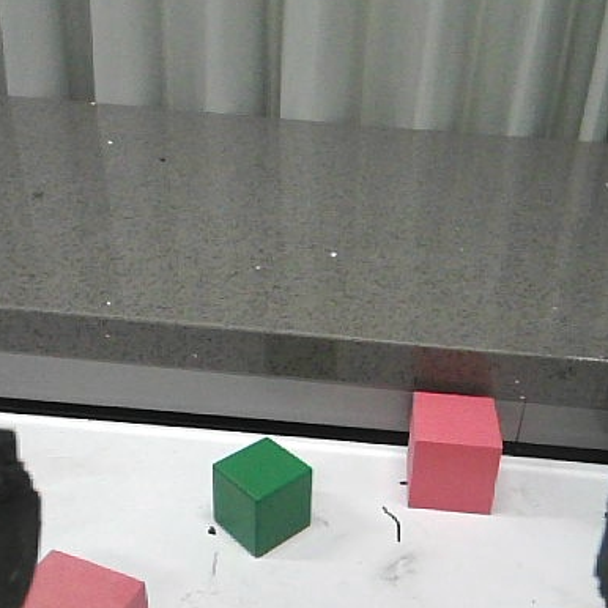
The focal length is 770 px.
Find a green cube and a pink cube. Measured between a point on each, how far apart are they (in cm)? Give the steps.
Green cube: pixel (262, 482), depth ≈ 49.3 cm
Pink cube: pixel (454, 451), depth ≈ 52.5 cm
Offset in the image plane ≈ 12.8 cm
Depth offset = 52.5 − 49.3 = 3.2 cm
Distance = √(offset in the image plane² + depth offset²) = √(12.8² + 3.2²) = 13.2 cm
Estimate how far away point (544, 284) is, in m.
0.68
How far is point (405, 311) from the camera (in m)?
0.62
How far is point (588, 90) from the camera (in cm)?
111.0
